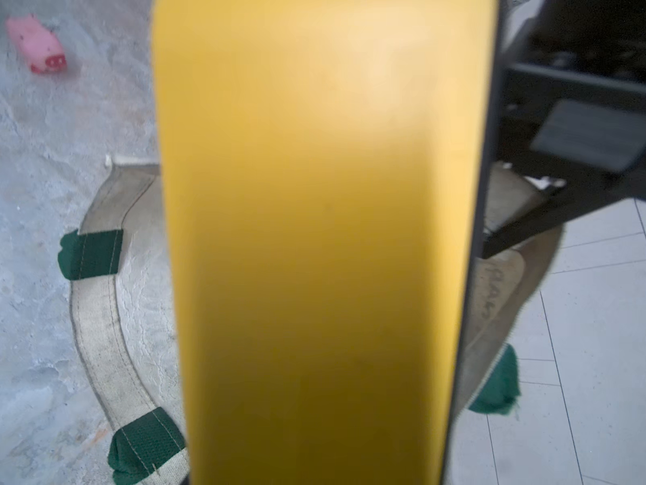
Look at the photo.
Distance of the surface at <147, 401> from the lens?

23.1 cm

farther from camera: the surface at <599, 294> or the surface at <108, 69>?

the surface at <599, 294>

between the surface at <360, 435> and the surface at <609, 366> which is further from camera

the surface at <609, 366>

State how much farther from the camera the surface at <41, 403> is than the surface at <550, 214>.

7.1 cm

